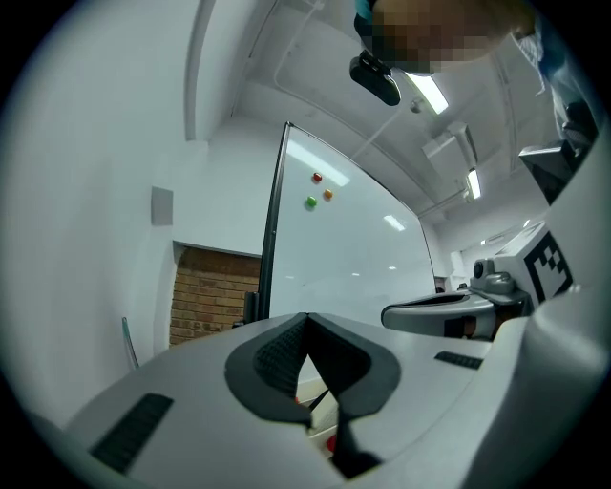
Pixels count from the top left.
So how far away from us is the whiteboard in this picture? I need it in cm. It's about 37.5cm away.
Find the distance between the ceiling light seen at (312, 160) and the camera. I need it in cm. Close to 42.3cm.
